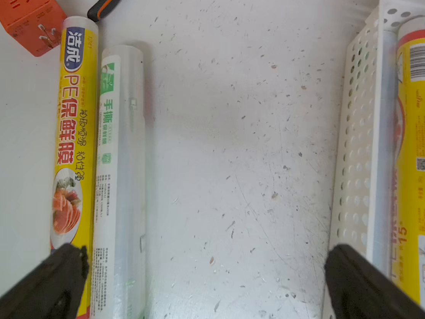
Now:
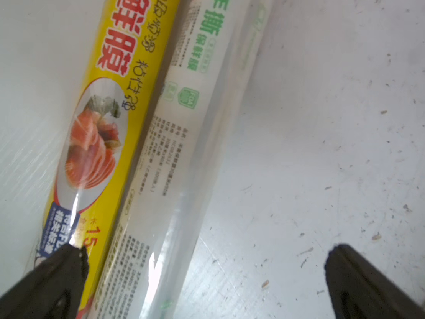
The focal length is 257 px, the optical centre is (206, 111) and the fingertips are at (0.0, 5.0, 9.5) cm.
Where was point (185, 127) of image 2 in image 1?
[108, 174]
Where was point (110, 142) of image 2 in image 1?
[73, 201]
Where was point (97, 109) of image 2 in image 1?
[62, 186]
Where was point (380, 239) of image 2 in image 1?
[278, 196]
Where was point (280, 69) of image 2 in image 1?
[171, 121]
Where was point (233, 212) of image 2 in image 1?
[173, 221]
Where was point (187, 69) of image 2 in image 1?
[102, 144]
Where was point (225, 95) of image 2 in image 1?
[130, 147]
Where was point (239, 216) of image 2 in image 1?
[177, 221]
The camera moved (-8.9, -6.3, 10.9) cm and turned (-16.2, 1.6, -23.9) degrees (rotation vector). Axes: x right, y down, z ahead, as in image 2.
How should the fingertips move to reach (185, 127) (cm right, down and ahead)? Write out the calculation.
In image 1: (108, 174)
Lens distortion: small
With the camera's turn undone = (108, 174) rotated by (16.2, -1.6, 23.9) degrees = (98, 56)
Disparity in x = 98 - 185 = -87 px
Pixels from centre = 98 - 206 = -108 px
Depth = (focal length * move right - pixels from centre * move ahead) / disparity = (257 * (-8.9) - (-108) * 10.9) / (-87) = (-2287.3 - (-1177.2)) / (-87) = -1110.1 / (-87) = 12.8 cm
Right of the camera = (x - centre x) * depth / focal length = (185 - 206) * 12.8 / 257 = -1.0 cm
Down from the camera = (y - centre y) * depth / focal length = (127 - 111) * 12.8 / 257 = 0.8 cm
Offset = (right, down, depth) - fingertips = (-1.0, 0.8, 12.8) - (0.0, 5.0, 9.5) = (-1.0, -4.2, 3.3) cm
If I closed now, would that point be between the fingertips? no
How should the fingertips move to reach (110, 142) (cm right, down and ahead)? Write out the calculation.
In image 1: (73, 201)
Lens distortion: small, but non-square pixels can throw off triangulation
Depth ≈ 13.8 cm
Right of the camera = (x - centre x) * depth / focal length = (110 - 206) * 13.8 / 257 = -5.2 cm
Down from the camera = (y - centre y) * depth / focal length = (142 - 111) * 13.8 / 257 = 1.7 cm
Offset = (right, down, depth) - fingertips = (-5.2, 1.7, 13.8) - (0.0, 5.0, 9.5) = (-5.2, -3.3, 4.3) cm
If I closed now, would that point be between the fingertips? no
